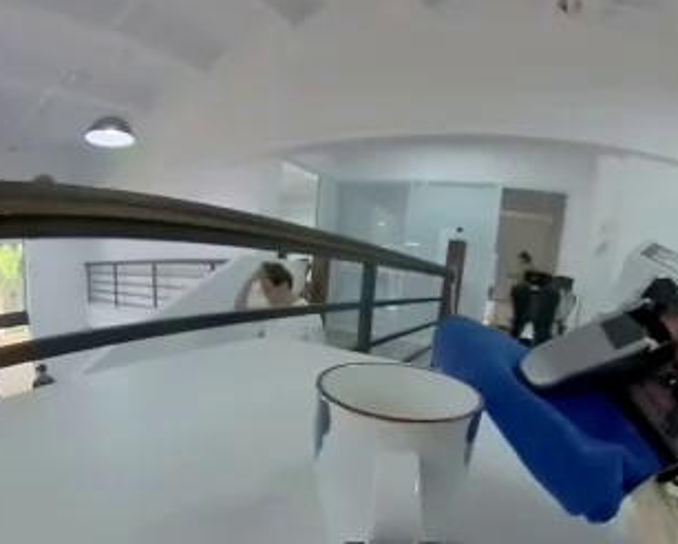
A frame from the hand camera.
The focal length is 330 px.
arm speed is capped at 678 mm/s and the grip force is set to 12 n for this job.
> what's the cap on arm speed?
678 mm/s
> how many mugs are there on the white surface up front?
just one
> Estimate how far from the lens the spot at (x=579, y=266) is. Use centimeters.
The camera is separated from the spot at (x=579, y=266) by 370 centimetres.
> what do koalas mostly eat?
eucalyptus leaves
> The spot at (x=195, y=423) is how far from the camera in centimeters?
Seen from the camera, the spot at (x=195, y=423) lies at a depth of 30 centimetres.
> Estimate depth: the mug located at (x=392, y=438). Use centimeters.
The distance between the lens and the mug located at (x=392, y=438) is 12 centimetres.
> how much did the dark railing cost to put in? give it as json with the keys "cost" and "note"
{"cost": null, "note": "can't tell the cost from a photo"}
> What's the distance from my viewpoint to the spot at (x=157, y=111) in centimeters?
The camera is separated from the spot at (x=157, y=111) by 485 centimetres.
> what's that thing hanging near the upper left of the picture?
it's a dome-shaped ceiling lamp.
